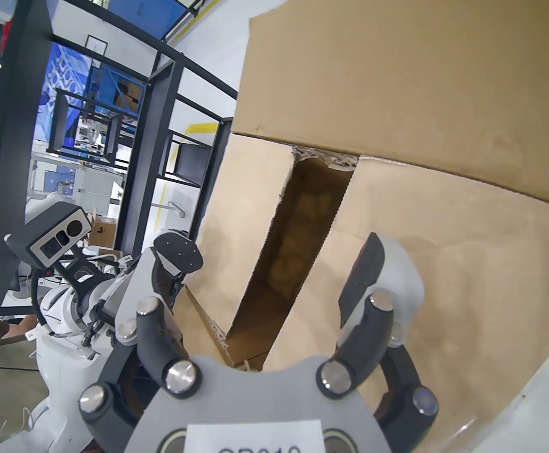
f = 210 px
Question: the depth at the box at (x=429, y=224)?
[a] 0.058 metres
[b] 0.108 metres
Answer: b

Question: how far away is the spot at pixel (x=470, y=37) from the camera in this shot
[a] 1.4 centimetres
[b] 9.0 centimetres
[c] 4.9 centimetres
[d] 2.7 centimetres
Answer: b

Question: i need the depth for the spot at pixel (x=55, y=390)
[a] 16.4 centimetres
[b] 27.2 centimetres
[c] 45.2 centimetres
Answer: b

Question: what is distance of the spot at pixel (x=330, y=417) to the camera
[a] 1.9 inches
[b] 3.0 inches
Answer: a

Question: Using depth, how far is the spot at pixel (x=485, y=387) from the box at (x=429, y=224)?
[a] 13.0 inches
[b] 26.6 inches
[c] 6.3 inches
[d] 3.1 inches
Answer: d

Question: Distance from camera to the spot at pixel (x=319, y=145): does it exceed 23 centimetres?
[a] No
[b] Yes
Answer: a

